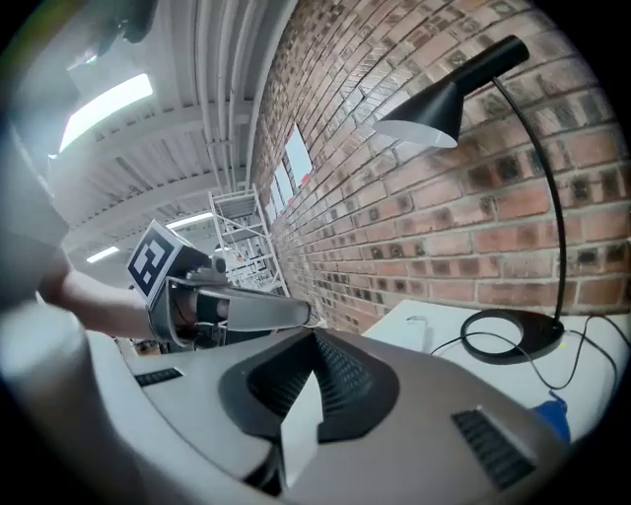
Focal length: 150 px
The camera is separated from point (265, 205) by 1.694 metres.
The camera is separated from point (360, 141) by 0.391 metres.
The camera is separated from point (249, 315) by 0.107 metres.
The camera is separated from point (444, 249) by 0.287 metres.
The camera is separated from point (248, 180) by 2.381 metres.
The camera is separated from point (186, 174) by 2.087 metres.
